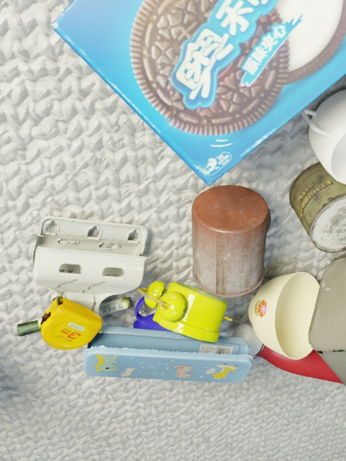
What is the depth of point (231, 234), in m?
0.657
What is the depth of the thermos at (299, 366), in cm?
90.2
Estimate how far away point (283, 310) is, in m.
0.781
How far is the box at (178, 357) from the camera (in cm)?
73.2
